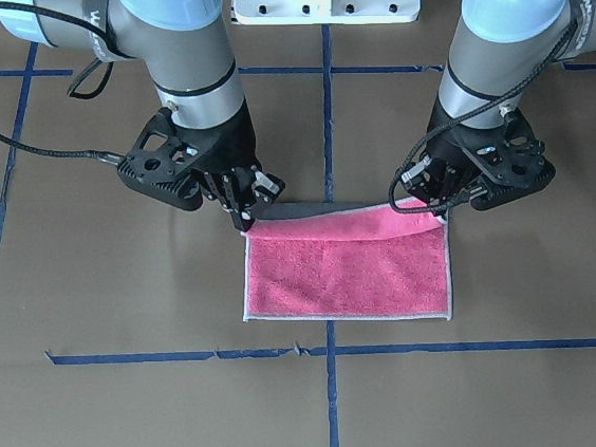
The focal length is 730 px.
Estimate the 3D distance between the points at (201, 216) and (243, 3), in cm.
33.0
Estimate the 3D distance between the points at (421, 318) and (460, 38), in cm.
34.7
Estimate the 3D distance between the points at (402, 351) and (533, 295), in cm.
17.6
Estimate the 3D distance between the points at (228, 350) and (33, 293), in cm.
23.9
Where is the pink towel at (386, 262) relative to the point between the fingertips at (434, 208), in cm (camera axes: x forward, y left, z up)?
2.5, 5.7, -6.3
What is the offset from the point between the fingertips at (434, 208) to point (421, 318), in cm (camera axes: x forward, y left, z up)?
-0.2, 1.6, -12.9
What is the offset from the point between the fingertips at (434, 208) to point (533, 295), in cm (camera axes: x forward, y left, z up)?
2.2, -12.0, -10.3
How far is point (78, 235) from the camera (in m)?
0.879
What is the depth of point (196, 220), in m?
0.893
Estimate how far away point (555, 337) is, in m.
0.851
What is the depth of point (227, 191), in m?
0.767
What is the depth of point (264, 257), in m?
0.874
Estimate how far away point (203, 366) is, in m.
0.817
